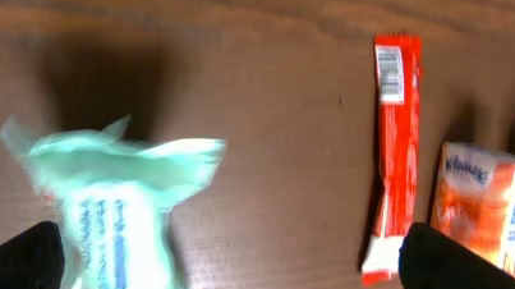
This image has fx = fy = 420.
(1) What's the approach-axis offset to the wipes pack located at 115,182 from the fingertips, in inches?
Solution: 1.5
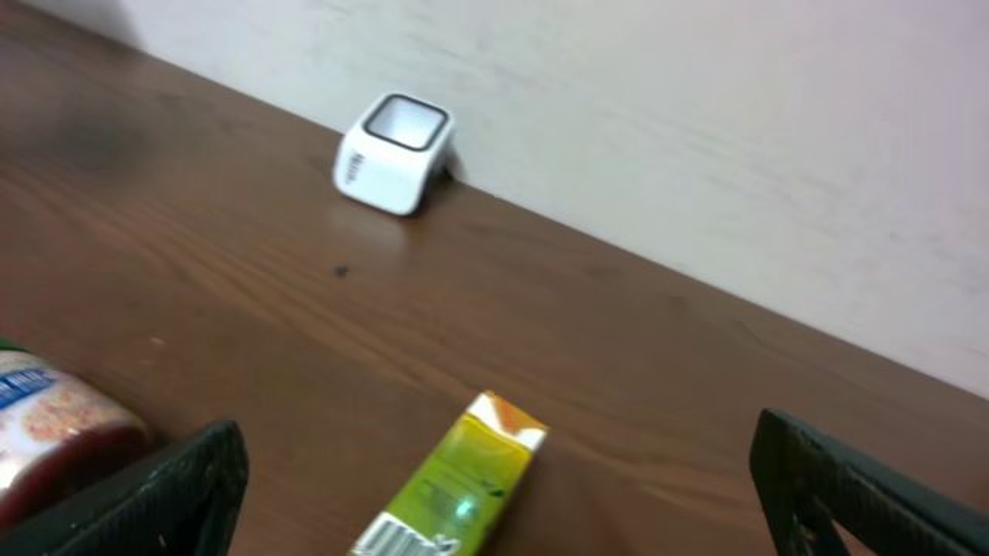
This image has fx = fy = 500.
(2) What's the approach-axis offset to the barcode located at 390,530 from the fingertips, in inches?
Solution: 2.3
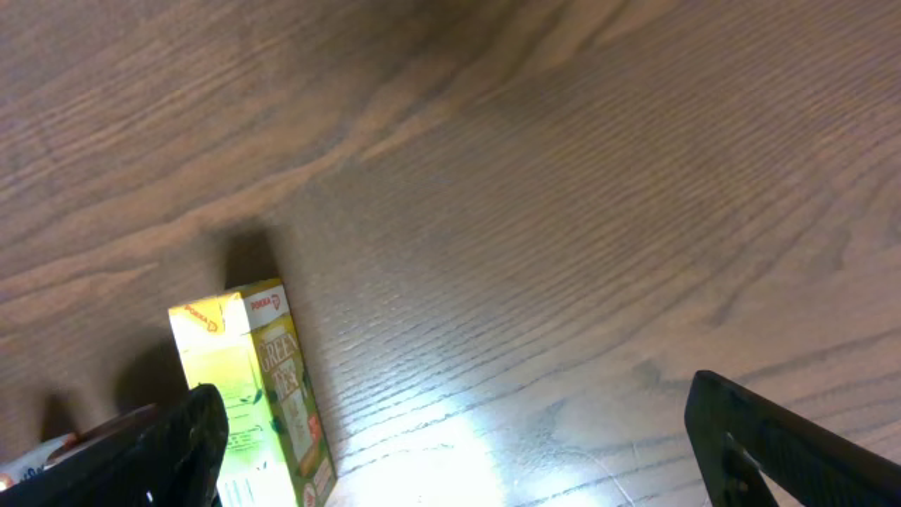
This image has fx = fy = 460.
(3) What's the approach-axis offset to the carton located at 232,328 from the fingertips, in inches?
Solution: 4.4
